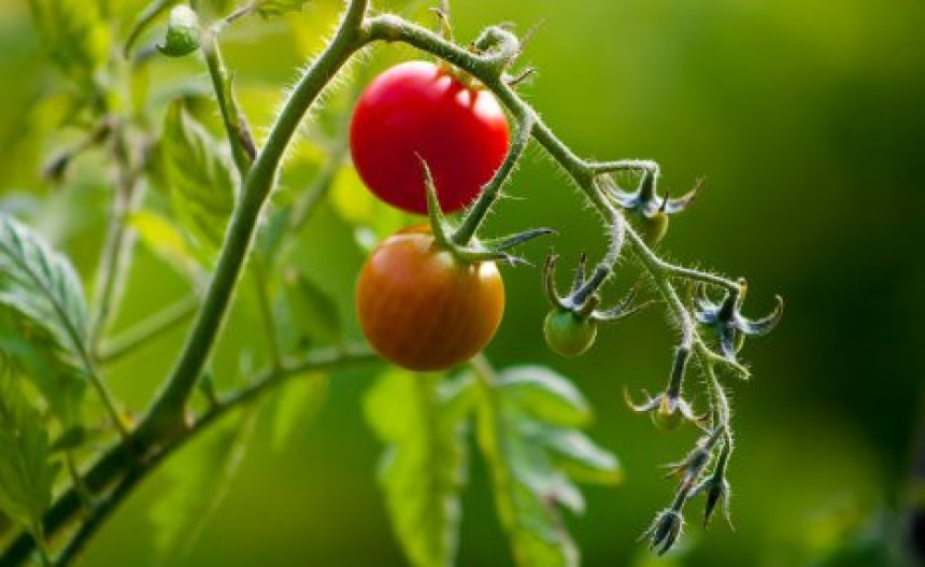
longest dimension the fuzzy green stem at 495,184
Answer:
I'd guess 0.024 metres.
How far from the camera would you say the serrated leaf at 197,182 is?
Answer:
Roughly 0.445 metres from the viewpoint.
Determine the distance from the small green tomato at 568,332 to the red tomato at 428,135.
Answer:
~0.046 metres
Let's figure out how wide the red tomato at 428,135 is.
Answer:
Looks like 0.027 metres.
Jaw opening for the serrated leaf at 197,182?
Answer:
0.012 metres or so.
